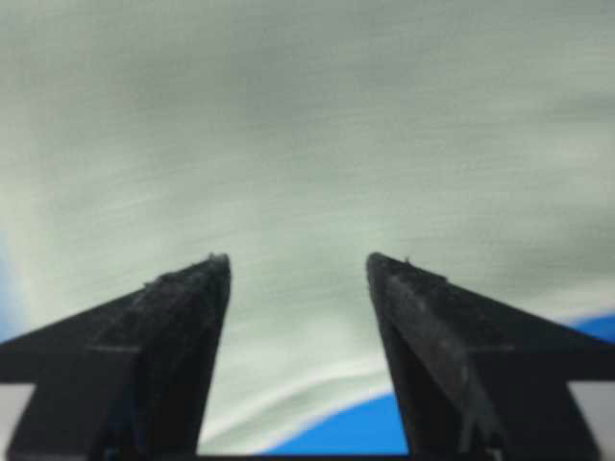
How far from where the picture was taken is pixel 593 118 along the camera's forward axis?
0.942 feet

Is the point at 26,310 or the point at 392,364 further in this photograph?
the point at 26,310

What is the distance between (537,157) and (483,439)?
0.236 meters

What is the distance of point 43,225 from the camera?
0.286 metres

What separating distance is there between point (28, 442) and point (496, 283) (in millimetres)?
259

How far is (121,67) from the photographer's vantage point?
273 mm

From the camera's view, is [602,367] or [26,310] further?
[26,310]

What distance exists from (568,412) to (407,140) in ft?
0.719

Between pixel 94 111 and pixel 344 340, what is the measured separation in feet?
0.516

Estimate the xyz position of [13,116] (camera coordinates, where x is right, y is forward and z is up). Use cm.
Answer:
(-12.8, 27.6, 5.4)

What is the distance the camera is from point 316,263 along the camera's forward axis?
0.973ft

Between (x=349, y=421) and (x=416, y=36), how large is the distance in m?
0.188

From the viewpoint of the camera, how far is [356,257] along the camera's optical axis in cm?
29.7

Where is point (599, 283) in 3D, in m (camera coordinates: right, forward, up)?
(0.145, 0.306, -0.022)

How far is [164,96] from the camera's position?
0.276 meters

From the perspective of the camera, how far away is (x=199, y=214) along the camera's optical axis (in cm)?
28.9

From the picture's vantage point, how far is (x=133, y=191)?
28.5 cm

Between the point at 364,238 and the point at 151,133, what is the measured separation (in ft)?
0.358

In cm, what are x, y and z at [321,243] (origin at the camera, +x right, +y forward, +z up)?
(0.8, 29.5, -0.2)

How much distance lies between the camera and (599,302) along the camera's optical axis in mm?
308

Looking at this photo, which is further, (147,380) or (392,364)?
(392,364)

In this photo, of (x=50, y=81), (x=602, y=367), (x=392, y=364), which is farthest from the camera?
(x=50, y=81)

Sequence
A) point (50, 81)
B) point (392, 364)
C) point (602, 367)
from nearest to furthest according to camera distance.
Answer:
point (602, 367)
point (392, 364)
point (50, 81)
